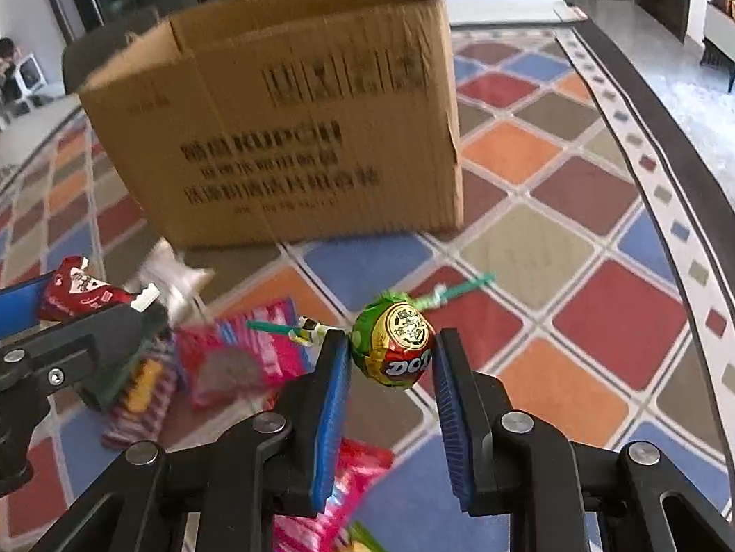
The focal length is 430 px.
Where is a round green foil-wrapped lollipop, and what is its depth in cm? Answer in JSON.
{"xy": [390, 335], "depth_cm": 11.1}
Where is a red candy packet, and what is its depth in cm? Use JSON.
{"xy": [301, 542], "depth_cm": 13.4}
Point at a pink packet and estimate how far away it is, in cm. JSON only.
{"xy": [228, 360], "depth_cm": 21.4}
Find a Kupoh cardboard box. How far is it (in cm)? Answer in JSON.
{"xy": [298, 109], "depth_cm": 21.6}
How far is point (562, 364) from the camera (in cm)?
20.2
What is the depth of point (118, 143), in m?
0.233
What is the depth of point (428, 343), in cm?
11.5
